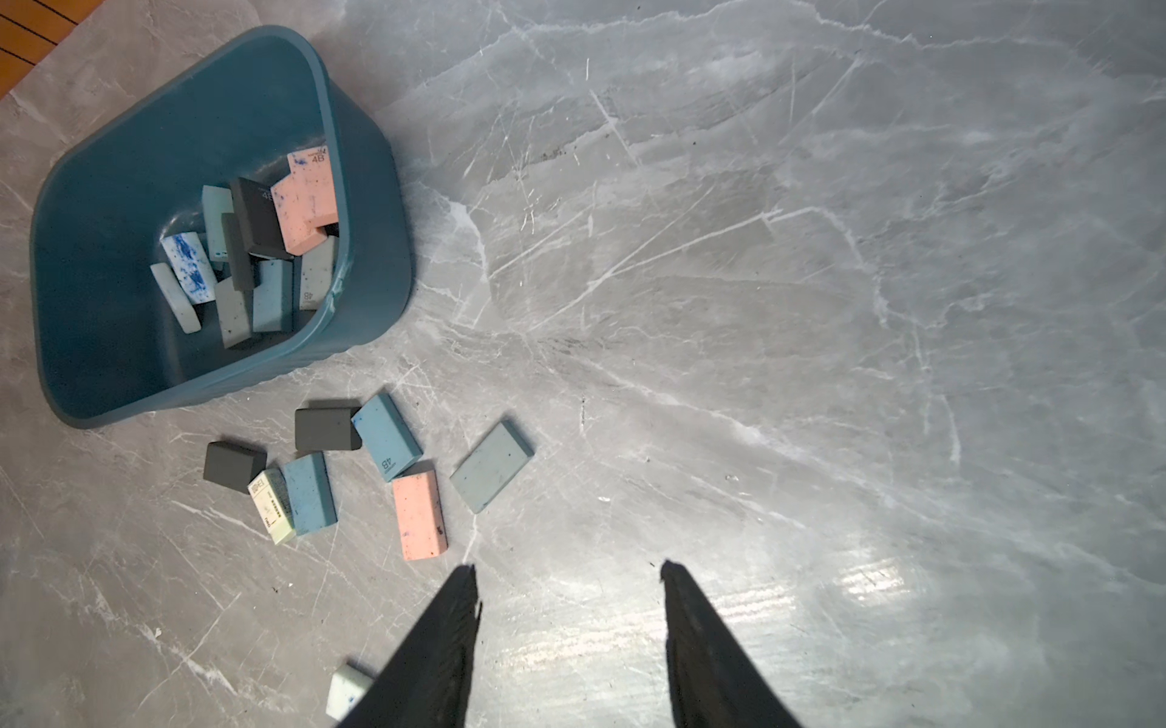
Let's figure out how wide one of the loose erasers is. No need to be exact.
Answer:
1 inch.
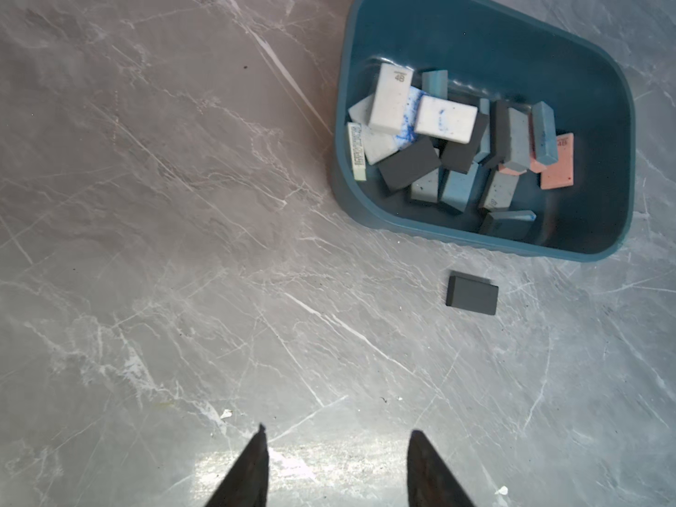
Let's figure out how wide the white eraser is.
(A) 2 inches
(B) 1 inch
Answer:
(B)
